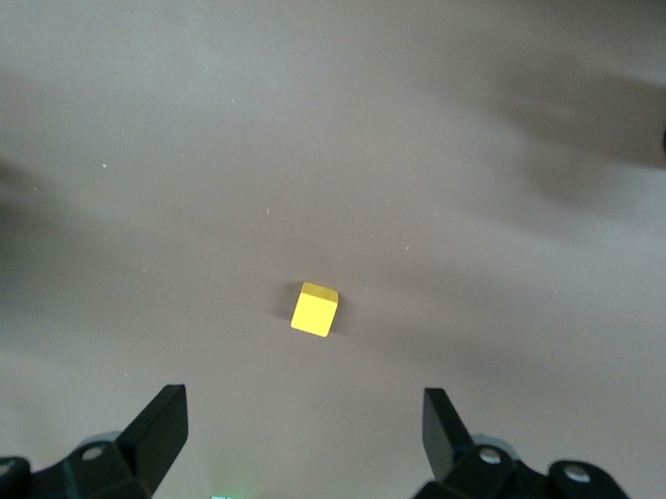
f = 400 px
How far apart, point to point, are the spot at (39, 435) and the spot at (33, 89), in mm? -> Around 518 mm
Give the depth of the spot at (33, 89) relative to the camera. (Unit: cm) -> Around 50.5 cm
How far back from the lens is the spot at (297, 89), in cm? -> Around 49.9 cm
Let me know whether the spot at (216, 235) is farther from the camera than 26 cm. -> Yes
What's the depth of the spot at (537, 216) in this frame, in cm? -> Around 53.0 cm
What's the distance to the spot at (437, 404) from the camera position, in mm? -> Around 132 mm
